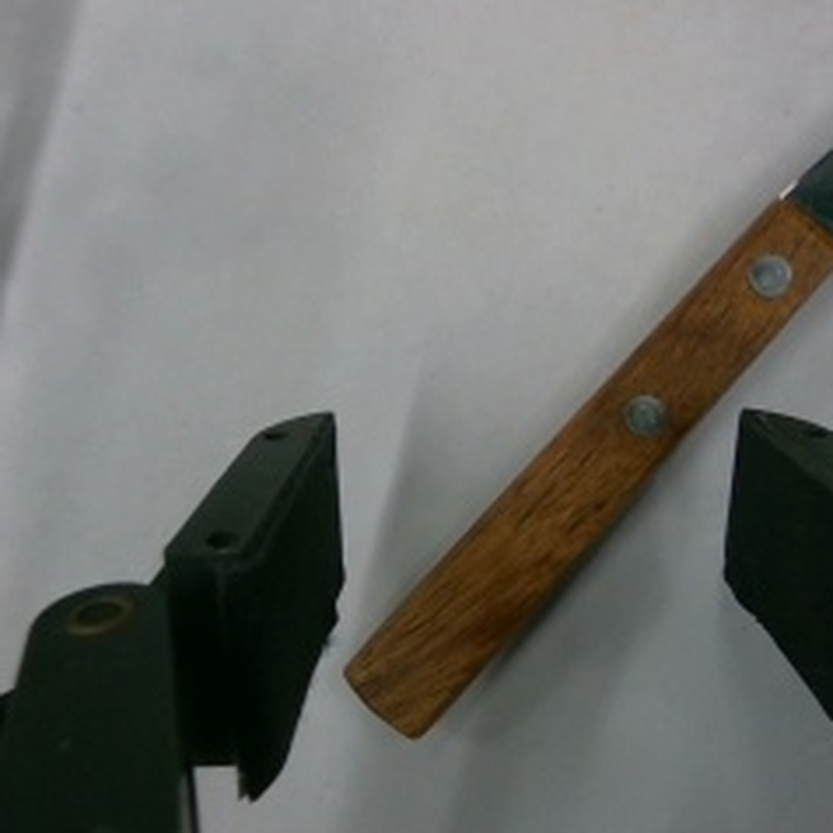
the handle near (x=610, y=467) grasp width ... 1.4 cm.
est. length of the handle near (x=610, y=467) ... 9.8 cm.
